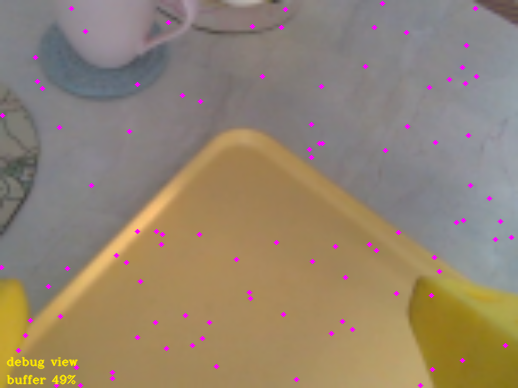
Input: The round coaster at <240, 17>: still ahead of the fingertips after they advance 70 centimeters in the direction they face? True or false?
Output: False.
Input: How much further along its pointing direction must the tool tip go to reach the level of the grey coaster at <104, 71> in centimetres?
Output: 24.2 centimeters.
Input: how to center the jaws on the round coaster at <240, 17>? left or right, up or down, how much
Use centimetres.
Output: Right: 2.6 centimeters and up: 3.1 centimeters.
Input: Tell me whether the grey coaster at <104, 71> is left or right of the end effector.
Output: Left.
